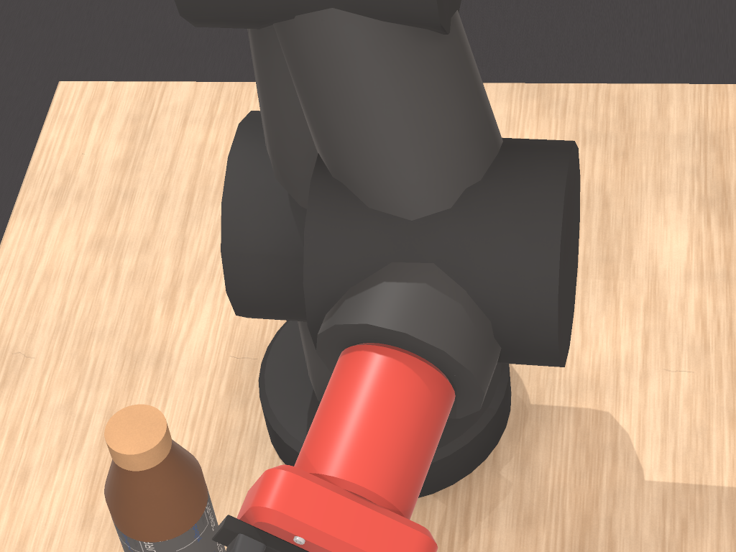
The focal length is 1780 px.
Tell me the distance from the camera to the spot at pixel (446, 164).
about 79.4 centimeters
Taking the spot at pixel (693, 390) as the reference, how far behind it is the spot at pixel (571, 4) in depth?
about 118.4 centimeters
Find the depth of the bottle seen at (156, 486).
about 84.9 centimeters
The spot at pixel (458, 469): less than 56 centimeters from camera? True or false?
false
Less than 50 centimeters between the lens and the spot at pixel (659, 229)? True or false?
false
